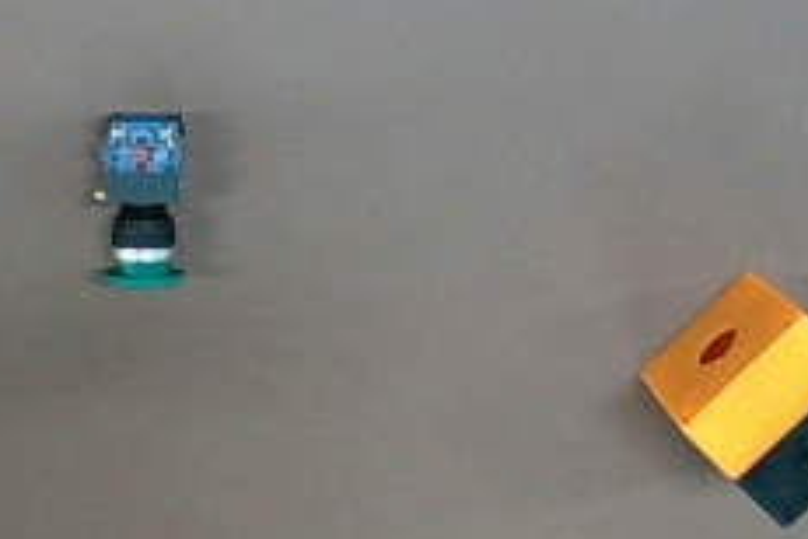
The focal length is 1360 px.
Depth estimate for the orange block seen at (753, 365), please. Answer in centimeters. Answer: About 56.9 cm
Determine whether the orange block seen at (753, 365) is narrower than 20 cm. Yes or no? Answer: Yes
